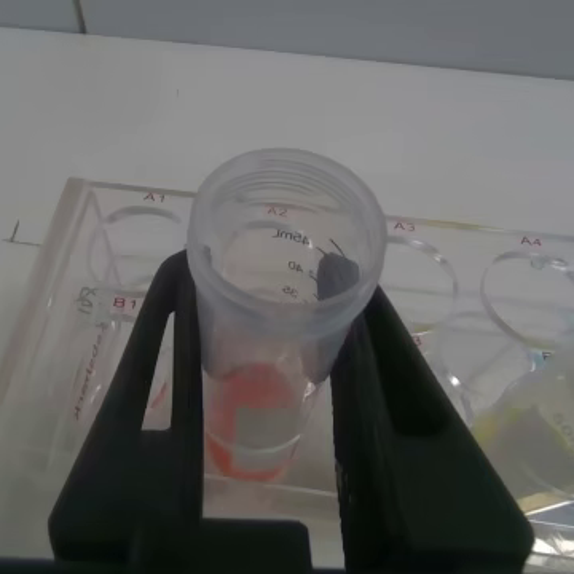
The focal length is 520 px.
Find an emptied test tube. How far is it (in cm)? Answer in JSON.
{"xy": [289, 224], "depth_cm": 11.6}
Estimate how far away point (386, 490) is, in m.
0.07
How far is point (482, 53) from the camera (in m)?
0.29
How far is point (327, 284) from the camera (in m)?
0.12
